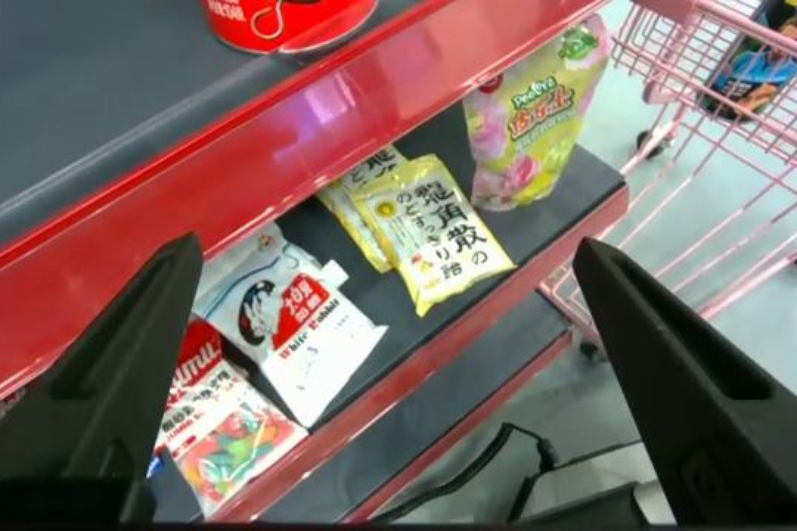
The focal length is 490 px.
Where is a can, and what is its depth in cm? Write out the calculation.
Location: (294, 27)
Endpoints: (211, 26), (357, 26)
Size in the image = 357 - 211 = 146 px
Actual size ~ 5.1 cm
Depth = focal length * actual size / size in the image = 490 * 5.1 / 146 = 17.1 cm
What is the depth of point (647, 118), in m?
1.320
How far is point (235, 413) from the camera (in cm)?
51.0
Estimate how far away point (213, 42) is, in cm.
17.8
